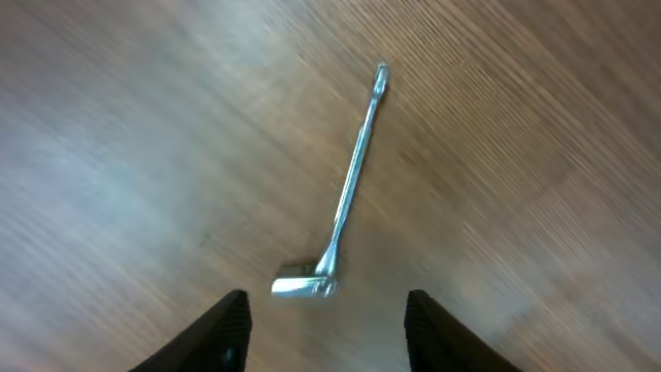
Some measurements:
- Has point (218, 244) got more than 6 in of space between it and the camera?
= Yes.
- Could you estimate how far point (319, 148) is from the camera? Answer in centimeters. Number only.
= 18.7
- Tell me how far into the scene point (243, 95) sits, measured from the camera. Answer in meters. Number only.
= 0.180
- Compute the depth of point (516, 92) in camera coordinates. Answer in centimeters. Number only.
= 18.2
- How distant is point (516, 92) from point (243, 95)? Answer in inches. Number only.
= 5.9
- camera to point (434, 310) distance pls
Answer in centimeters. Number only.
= 7.8
